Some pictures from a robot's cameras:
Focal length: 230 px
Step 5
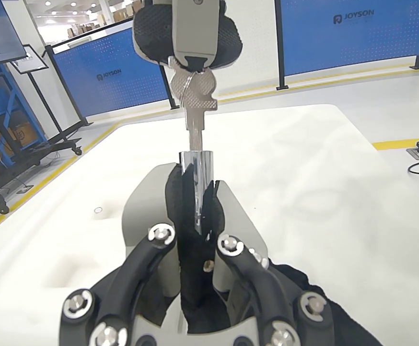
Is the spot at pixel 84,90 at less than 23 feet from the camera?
yes
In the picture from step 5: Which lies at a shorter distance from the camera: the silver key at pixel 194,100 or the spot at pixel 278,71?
the silver key at pixel 194,100
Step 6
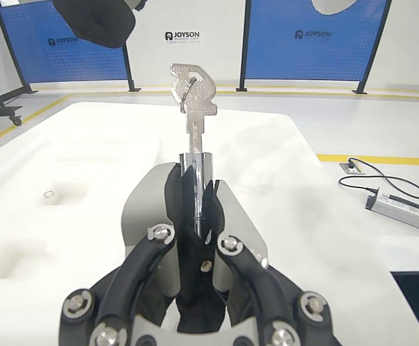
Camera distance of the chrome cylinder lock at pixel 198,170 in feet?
0.4 feet
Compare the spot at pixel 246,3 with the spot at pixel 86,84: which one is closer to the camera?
the spot at pixel 246,3
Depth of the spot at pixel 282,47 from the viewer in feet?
8.9 feet
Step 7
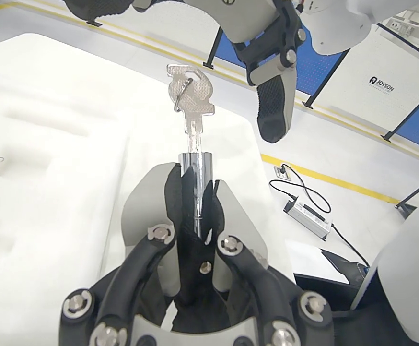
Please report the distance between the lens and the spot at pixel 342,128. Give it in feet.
10.0 feet
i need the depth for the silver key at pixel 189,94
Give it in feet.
0.4 feet
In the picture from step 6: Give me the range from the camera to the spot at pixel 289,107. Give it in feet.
8.2 feet
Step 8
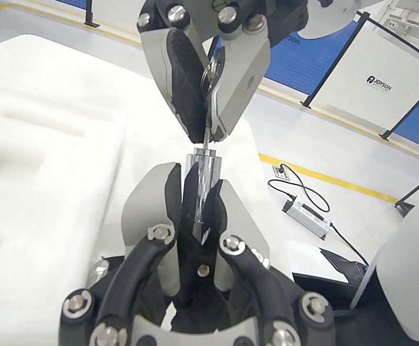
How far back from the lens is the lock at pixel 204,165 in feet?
0.4 feet
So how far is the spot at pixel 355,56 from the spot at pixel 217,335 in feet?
11.7 feet
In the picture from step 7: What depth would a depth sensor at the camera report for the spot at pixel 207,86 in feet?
0.4 feet
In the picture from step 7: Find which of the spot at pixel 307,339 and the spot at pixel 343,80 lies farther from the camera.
the spot at pixel 343,80
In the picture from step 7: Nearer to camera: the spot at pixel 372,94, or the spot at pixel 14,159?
the spot at pixel 14,159
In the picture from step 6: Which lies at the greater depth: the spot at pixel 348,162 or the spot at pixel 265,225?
the spot at pixel 348,162
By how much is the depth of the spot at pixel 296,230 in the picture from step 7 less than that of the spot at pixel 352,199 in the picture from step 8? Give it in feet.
1.8 feet
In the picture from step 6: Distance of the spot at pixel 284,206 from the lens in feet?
1.0 feet
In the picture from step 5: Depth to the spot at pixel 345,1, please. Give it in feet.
7.6 feet
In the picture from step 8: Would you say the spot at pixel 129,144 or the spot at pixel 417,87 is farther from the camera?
the spot at pixel 417,87
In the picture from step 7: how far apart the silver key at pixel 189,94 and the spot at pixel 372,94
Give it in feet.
12.4 feet
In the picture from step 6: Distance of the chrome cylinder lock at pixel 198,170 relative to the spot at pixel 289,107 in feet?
8.6 feet
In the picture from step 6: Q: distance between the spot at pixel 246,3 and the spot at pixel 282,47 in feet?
2.0 feet
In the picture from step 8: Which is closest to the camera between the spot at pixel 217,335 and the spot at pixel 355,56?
the spot at pixel 217,335
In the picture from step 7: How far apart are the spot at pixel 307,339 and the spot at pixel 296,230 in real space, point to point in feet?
4.5 feet
